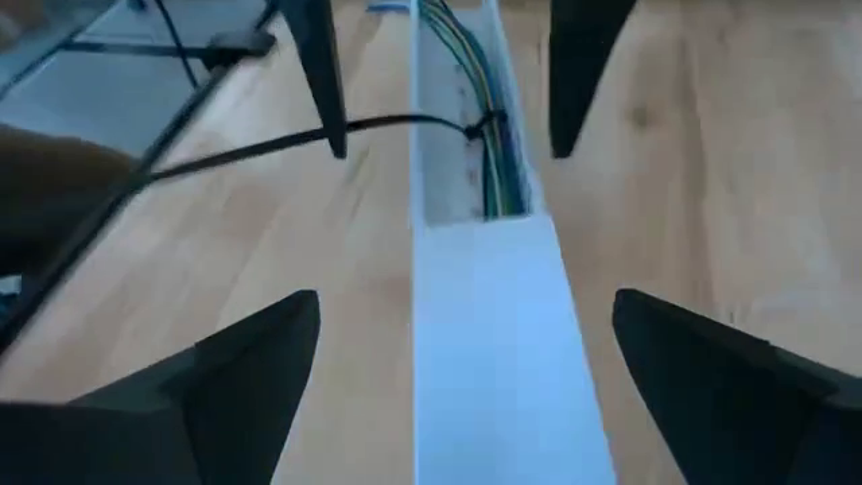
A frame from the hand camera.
Input: Which vertical way does the arm shift, in its camera's picture, to aim straight at the thin black ziptie at column 243, row 151? Return JSON.
Output: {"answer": "up"}
Input: Determine whether the thin black ziptie at column 243, row 151 is positioned to the right of the gripper in the frame. Return JSON.
Output: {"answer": false}
Input: What is the depth gap between the gripper fingertips and the thin black ziptie at column 243, row 151, along the approach direction only, in centimeters? Return JSON.
Output: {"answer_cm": 17.9}
